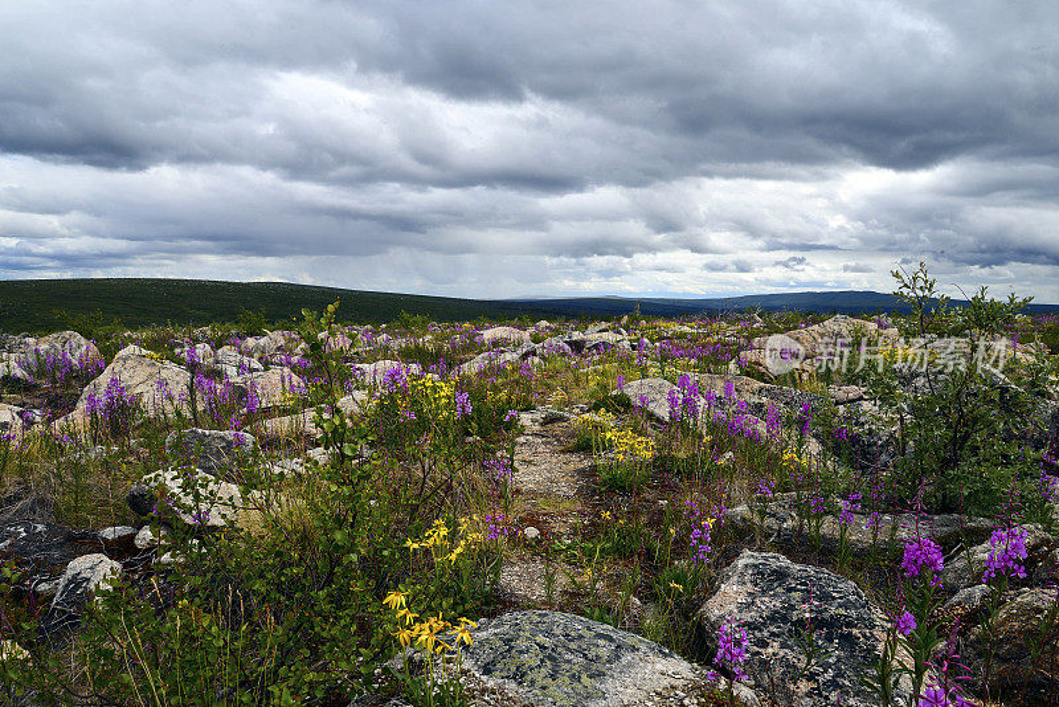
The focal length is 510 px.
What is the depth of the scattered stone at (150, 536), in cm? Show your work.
Edges: (133, 542), (167, 542)
Physical size ≈ 28.2 cm
Size in pixels = 167 - 133 = 34 px
Distance from the camera = focal length · physical size / size in pixels = 510 · 28.2 / 34 = 423.0 cm
